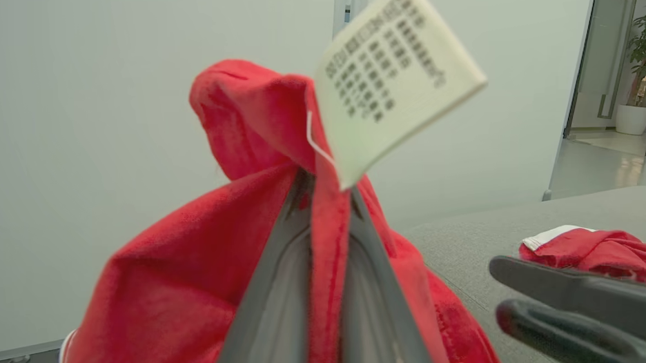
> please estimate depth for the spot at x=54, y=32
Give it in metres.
Approximately 0.511 m
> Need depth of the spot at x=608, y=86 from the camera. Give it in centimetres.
Approximately 377.6 cm
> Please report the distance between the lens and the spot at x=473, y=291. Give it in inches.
Approximately 20.5 in
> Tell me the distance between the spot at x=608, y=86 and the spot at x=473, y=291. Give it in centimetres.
Approximately 464.2 cm
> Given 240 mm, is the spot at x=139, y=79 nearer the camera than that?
Nope
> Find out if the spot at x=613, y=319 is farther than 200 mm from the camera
Nope
